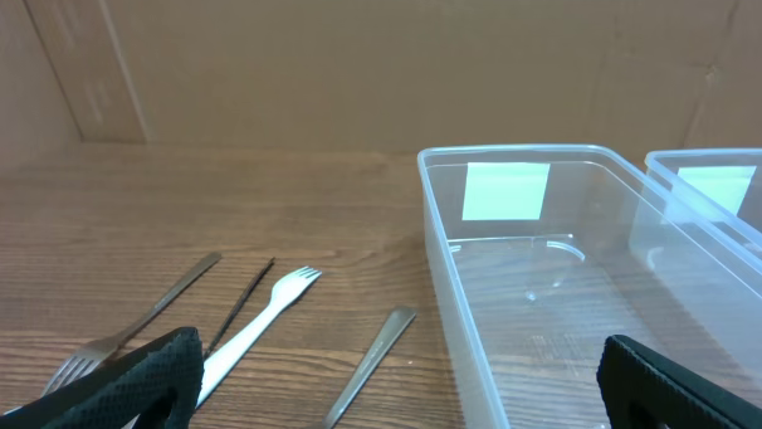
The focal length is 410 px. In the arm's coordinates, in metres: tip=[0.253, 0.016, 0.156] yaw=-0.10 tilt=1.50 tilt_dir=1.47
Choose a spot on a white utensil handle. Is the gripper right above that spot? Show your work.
White utensil handle: at (224, 359)
Where the gripper would land: below the image
Offset right in the image ≈ -0.122 m
Offset up in the image ≈ 0.127 m
Image right, in the arm's axes = (cos(yaw), sin(yaw)) = (cos(-0.10), sin(-0.10)) = (0.995, -0.100)
Image up, in the arm's axes = (-sin(yaw), cos(yaw)) = (0.100, 0.995)
Move = offset right × image right + offset up × image up = -0.122 × (0.995, -0.100) + 0.127 × (0.100, 0.995) = (-0.109, 0.139) m
Goal = tip + move = (0.253, 0.016) + (-0.109, 0.139) = (0.144, 0.155) m
Length of the move = √((-0.109)² + 0.139²) = 0.177 m
Lined up (within 0.02 m)? 0.177 ≥ 0.02, so no
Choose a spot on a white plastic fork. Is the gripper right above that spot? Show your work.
White plastic fork: at (292, 284)
Where the gripper would land: below the image
Offset right in the image ≈ -0.091 m
Offset up in the image ≈ 0.203 m
Image right, in the arm's axes = (cos(yaw), sin(yaw)) = (cos(-0.10), sin(-0.10)) = (0.995, -0.100)
Image up, in the arm's axes = (-sin(yaw), cos(yaw)) = (0.100, 0.995)
Move = offset right × image right + offset up × image up = -0.091 × (0.995, -0.100) + 0.203 × (0.100, 0.995) = (-0.070, 0.211) m
Goal = tip + move = (0.253, 0.016) + (-0.070, 0.211) = (0.183, 0.227) m
Length of the move = √((-0.070)² + 0.211²) = 0.222 m
Lined up (within 0.02 m)? 0.222 ≥ 0.02, so no
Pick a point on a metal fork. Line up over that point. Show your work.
Metal fork: at (96, 351)
Where the gripper would land: below the image
Offset right in the image ≈ -0.209 m
Offset up in the image ≈ 0.125 m
Image right, in the arm's axes = (cos(yaw), sin(yaw)) = (cos(-0.10), sin(-0.10)) = (0.995, -0.100)
Image up, in the arm's axes = (-sin(yaw), cos(yaw)) = (0.100, 0.995)
Move = offset right × image right + offset up × image up = -0.209 × (0.995, -0.100) + 0.125 × (0.100, 0.995) = (-0.195, 0.145) m
Goal = tip + move = (0.253, 0.016) + (-0.195, 0.145) = (0.058, 0.161) m
Length of the move = √((-0.195)² + 0.145²) = 0.243 m
Lined up already (within 0.02 m)? 0.243 ≥ 0.02, so no
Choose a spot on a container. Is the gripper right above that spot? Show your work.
Container: at (568, 267)
Where the gripper would land: below the image
Offset right in the image ≈ 0.162 m
Offset up in the image ≈ 0.240 m
Image right, in the arm's axes = (cos(yaw), sin(yaw)) = (cos(-0.10), sin(-0.10)) = (0.995, -0.100)
Image up, in the arm's axes = (-sin(yaw), cos(yaw)) = (0.100, 0.995)
Move = offset right × image right + offset up × image up = 0.162 × (0.995, -0.100) + 0.240 × (0.100, 0.995) = (0.185, 0.223) m
Goal = tip + move = (0.253, 0.016) + (0.185, 0.223) = (0.438, 0.239) m
Length of the move = √(0.185² + 0.223²) = 0.290 m
Lined up (within 0.02 m)? 0.290 ≥ 0.02, so no
